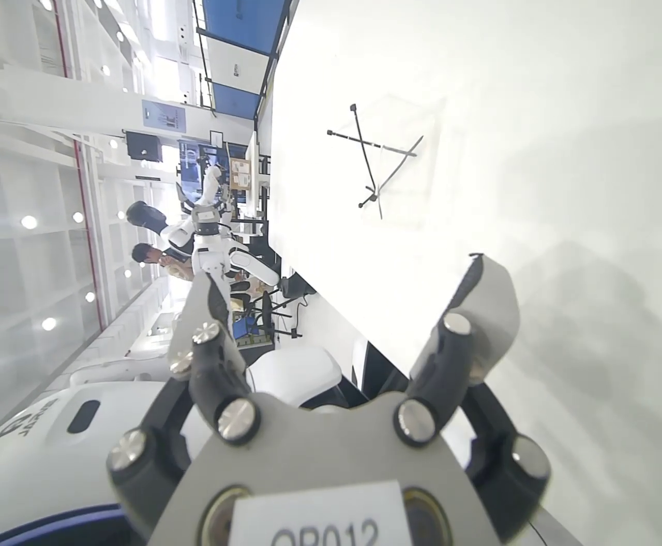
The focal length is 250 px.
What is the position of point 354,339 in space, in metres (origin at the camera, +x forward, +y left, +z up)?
(1.799, -0.153, -0.596)

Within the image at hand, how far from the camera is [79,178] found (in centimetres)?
476.9

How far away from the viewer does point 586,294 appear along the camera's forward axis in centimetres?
10.2

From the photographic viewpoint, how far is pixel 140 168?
523.7 cm

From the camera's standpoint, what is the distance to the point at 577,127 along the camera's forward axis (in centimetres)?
10.4

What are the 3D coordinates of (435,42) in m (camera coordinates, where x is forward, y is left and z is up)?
(0.176, -0.075, 0.166)

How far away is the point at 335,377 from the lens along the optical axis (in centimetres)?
52.8

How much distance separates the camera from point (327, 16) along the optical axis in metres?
0.358

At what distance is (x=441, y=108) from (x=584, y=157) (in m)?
0.101

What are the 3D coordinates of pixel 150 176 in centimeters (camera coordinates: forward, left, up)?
(531.9, 427.3, 199.2)

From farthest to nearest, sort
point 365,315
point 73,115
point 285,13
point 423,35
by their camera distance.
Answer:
point 73,115 → point 285,13 → point 365,315 → point 423,35

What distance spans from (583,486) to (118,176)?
24.348 ft

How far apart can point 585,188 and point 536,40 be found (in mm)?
83

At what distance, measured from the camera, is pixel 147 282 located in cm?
648.9

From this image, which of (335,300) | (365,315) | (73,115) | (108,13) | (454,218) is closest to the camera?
(454,218)

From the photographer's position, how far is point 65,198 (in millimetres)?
4566

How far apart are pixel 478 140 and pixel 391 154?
0.292ft

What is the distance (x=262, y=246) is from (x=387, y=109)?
10.821 feet

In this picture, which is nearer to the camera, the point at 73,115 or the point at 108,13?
the point at 73,115

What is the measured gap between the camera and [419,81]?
0.626 feet

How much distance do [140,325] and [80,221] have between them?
8.602 ft

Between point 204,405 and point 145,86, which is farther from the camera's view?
point 145,86

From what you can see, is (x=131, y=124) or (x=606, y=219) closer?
(x=606, y=219)
